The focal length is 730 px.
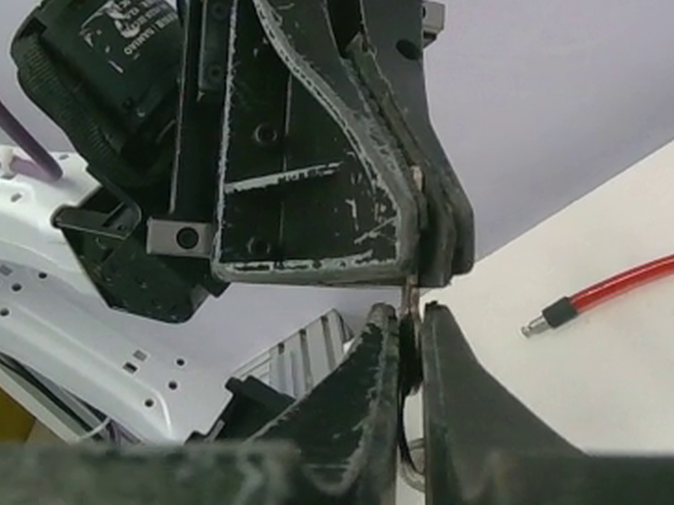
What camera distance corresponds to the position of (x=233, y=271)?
0.599 feet

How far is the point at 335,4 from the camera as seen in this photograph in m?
0.19

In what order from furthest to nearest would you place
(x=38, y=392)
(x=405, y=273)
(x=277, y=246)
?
1. (x=38, y=392)
2. (x=277, y=246)
3. (x=405, y=273)

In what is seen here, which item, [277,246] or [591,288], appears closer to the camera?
[277,246]

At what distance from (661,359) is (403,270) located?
44.0 centimetres

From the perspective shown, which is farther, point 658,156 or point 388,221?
point 658,156

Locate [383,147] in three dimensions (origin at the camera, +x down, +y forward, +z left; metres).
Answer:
(-0.021, 0.142, -0.009)

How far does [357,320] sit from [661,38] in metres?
0.46

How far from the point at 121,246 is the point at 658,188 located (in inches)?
20.62

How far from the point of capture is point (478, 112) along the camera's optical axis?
0.76 metres

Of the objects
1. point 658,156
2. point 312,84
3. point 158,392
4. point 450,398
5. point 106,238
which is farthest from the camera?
point 658,156

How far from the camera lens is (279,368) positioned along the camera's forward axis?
0.81m

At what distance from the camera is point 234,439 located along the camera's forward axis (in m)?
0.49

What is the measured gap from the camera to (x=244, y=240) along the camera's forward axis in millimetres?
185

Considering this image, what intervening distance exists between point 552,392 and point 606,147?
1.202 ft

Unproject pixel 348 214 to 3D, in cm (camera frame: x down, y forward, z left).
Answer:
(-0.8, 15.0, -0.2)

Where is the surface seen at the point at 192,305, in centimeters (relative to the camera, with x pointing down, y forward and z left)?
(2.4, 33.5, 6.4)

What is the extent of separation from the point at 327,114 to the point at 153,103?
0.393ft

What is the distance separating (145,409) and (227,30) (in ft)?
1.11

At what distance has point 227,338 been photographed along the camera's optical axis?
2.790 ft

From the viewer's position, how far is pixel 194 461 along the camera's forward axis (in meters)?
0.04

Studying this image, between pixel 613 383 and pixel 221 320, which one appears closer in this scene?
pixel 613 383

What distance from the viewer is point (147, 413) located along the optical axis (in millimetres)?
484
